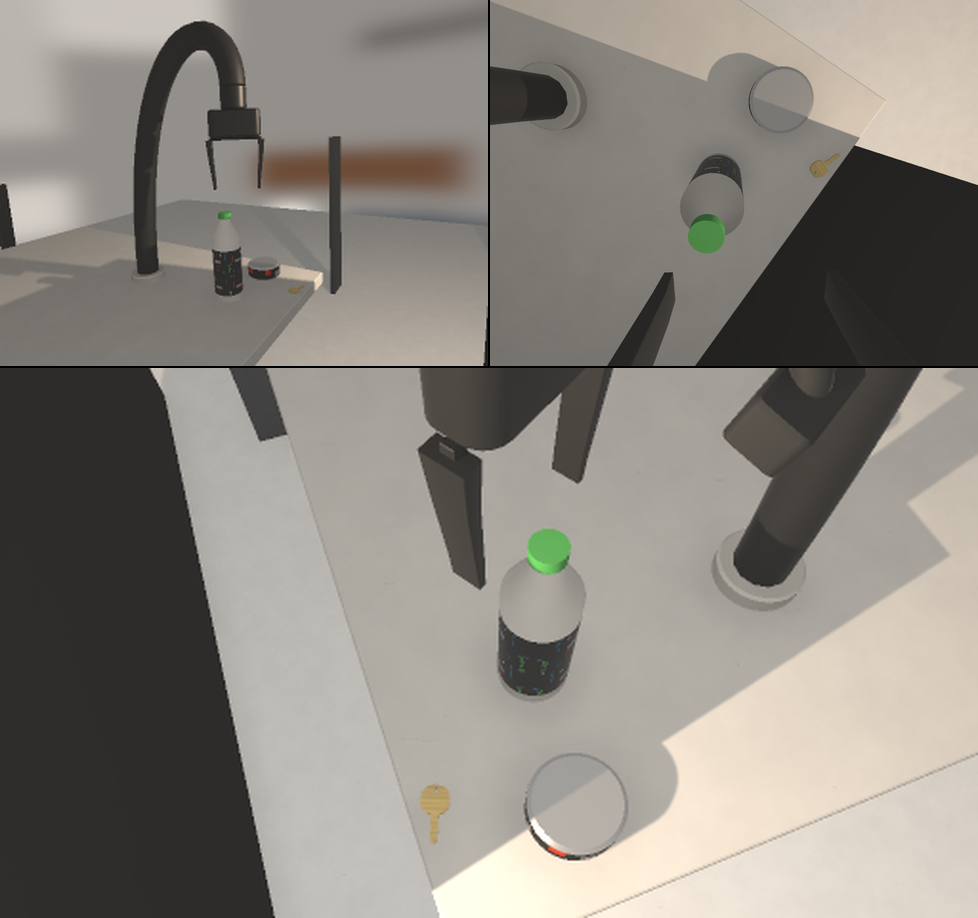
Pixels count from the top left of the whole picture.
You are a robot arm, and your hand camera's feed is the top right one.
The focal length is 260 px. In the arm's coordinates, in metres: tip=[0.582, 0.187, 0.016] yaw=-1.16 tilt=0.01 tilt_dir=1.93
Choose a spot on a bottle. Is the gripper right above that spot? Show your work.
Bottle: pixel (713, 203)
Going straight down, the gripper lands at: (743, 212)
Offset right in the picture ≈ -0.028 m
Offset up in the picture ≈ 0.022 m
Picture right, in the arm's axes = (cos(yaw), sin(yaw)) = (cos(-1.16), sin(-1.16)) = (0.399, -0.917)
Picture up, in the arm's axes = (-sin(yaw), cos(yaw)) = (0.917, 0.399)
Move = offset right × picture right + offset up × picture up = -0.028 × (0.399, -0.917) + 0.022 × (0.917, 0.399) = (0.009, 0.034) m
Goal = tip + move = (0.582, 0.187) + (0.009, 0.034) = (0.591, 0.221) m
Distance to move = √(0.009² + 0.034²) = 0.035 m
Lined up (within 0.02 m)? 0.035 ≥ 0.02, so no
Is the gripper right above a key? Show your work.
Key: pixel (822, 166)
Going straight down, the gripper lands at: (743, 212)
Offset right in the picture ≈ 0.126 m
Offset up in the picture ≈ 0.016 m
Picture right, in the arm's axes = (cos(yaw), sin(yaw)) = (cos(-1.16), sin(-1.16)) = (0.399, -0.917)
Picture up, in the arm's axes = (-sin(yaw), cos(yaw)) = (0.917, 0.399)
Move = offset right × picture right + offset up × picture up = 0.126 × (0.399, -0.917) + 0.016 × (0.917, 0.399) = (0.065, -0.109) m
Goal = tip + move = (0.582, 0.187) + (0.065, -0.109) = (0.647, 0.078) m
Distance to move = √(0.065² + (-0.109)²) = 0.127 m
Lined up (within 0.02 m)? 0.127 ≥ 0.02, so no
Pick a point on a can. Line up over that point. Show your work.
Can: pixel (780, 99)
Going straight down, the gripper lands at: (743, 212)
Offset right in the picture ≈ 0.053 m
Offset up in the picture ≈ 0.113 m
Picture right, in the arm's axes = (cos(yaw), sin(yaw)) = (cos(-1.16), sin(-1.16)) = (0.399, -0.917)
Picture up, in the arm's axes = (-sin(yaw), cos(yaw)) = (0.917, 0.399)
Move = offset right × picture right + offset up × picture up = 0.053 × (0.399, -0.917) + 0.113 × (0.917, 0.399) = (0.125, -0.004) m
Goal = tip + move = (0.582, 0.187) + (0.125, -0.004) = (0.707, 0.183) m
Distance to move = √(0.125² + (-0.004)²) = 0.125 m
Lined up to begin with (within 0.02 m)? 0.125 ≥ 0.02, so no
